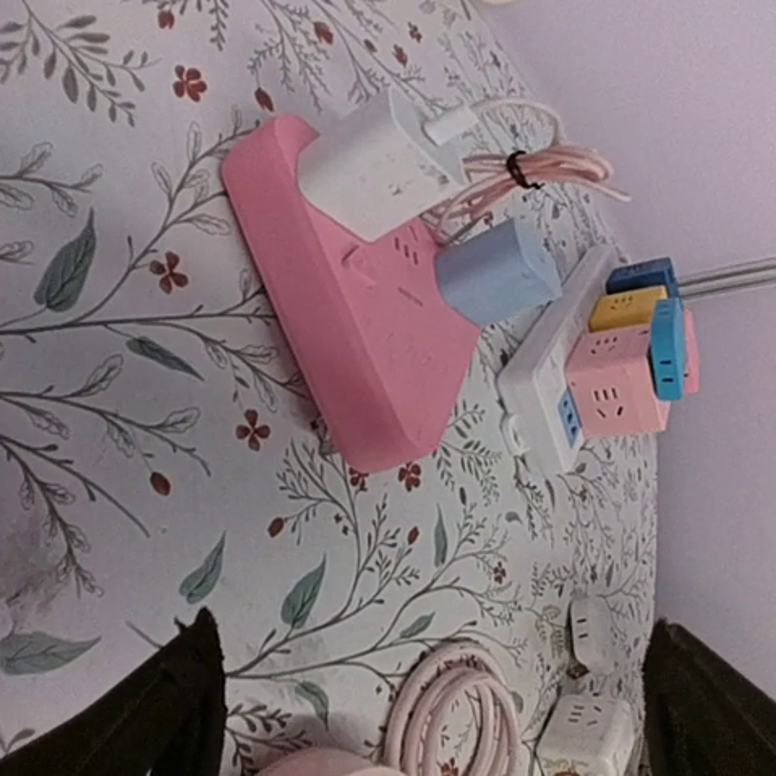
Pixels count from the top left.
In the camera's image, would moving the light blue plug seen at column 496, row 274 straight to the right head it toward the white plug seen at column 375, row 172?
no

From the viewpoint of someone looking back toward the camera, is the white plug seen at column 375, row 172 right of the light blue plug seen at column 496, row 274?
yes

